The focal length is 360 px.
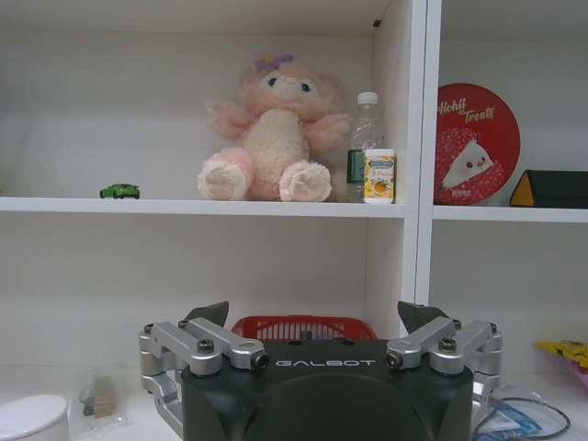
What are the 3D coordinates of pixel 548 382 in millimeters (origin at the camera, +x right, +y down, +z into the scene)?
(504, 313, 716)

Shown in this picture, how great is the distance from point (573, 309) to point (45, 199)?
3.205 feet

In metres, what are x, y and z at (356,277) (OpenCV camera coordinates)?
(0.124, 0.107, 0.740)

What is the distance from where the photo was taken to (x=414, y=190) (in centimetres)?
48.8

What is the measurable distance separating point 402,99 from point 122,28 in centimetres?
55.1

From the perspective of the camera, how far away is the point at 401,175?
1.680 ft

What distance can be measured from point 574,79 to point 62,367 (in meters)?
1.19

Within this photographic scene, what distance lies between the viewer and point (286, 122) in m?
0.60

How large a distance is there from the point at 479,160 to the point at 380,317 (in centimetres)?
33.2

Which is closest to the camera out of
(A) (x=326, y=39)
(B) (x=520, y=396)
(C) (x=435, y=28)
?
(C) (x=435, y=28)

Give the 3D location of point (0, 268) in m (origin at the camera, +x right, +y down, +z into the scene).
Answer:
(-0.598, 0.087, 0.728)

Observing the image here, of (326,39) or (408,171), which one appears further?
(326,39)

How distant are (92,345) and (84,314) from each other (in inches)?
2.65

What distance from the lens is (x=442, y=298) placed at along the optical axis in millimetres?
747

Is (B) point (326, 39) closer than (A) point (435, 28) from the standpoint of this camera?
No

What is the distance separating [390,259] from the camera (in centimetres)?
56.4

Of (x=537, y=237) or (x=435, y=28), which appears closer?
(x=435, y=28)

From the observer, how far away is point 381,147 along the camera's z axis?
1.889ft

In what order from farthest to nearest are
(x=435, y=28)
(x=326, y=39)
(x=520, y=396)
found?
(x=326, y=39), (x=520, y=396), (x=435, y=28)

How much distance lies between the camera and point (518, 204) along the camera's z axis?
671 millimetres

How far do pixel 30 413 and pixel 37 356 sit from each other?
0.40 m

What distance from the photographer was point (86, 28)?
2.248 feet

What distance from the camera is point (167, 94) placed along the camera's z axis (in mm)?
709
